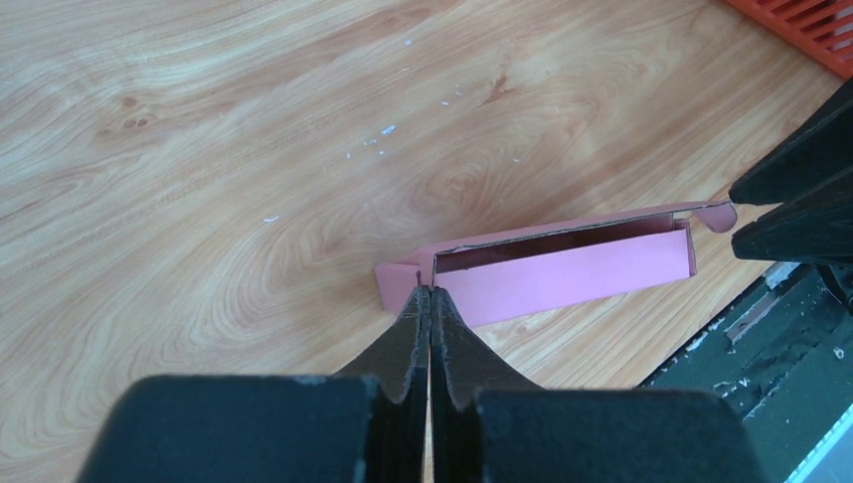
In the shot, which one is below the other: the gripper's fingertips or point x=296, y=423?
Point x=296, y=423
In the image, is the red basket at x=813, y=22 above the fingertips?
Yes
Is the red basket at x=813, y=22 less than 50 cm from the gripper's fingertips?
Yes
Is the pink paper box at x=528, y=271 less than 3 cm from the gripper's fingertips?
No
